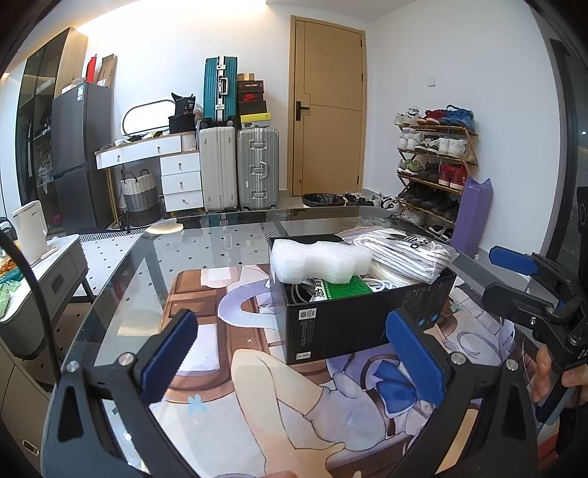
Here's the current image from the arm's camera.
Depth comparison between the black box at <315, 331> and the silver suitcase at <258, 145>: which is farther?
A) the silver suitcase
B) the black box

A

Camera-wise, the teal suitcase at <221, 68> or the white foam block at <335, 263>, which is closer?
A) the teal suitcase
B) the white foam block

B

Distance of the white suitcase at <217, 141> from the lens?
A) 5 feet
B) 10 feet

A

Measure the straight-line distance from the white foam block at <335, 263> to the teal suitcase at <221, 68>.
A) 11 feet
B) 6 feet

B

